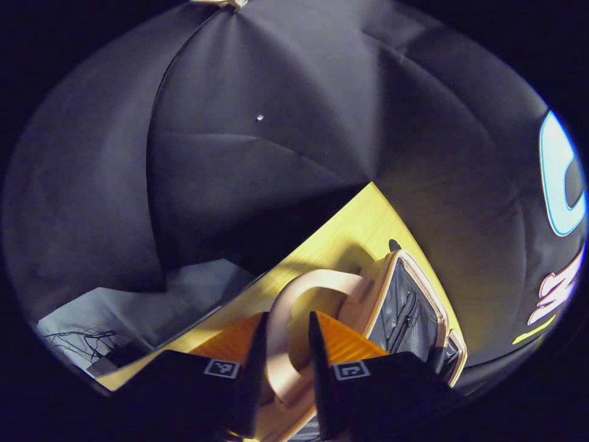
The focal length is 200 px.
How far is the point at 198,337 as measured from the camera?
0.400 ft

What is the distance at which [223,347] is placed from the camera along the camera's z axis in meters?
0.071

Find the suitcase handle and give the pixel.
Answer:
(293, 307)

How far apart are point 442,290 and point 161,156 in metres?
0.718

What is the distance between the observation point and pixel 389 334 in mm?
173

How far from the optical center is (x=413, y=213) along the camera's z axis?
36.9 cm

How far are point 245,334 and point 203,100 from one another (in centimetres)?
30.1

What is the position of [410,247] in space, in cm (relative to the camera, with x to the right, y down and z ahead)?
(25.5, 6.4, 37.6)

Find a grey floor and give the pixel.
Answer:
[146, 307]

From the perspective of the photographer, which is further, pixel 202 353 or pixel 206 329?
pixel 206 329

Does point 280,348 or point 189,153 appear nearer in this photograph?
point 280,348

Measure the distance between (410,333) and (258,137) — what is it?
409 mm

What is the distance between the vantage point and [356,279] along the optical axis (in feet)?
0.533

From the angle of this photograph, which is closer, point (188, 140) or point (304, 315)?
point (304, 315)

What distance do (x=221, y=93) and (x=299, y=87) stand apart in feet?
0.361

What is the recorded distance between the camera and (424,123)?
0.229 metres

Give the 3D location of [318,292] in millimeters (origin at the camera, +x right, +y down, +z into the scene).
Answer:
(24, 78, 177)

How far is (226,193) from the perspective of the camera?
36.0 cm

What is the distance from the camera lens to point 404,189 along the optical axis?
0.355 m
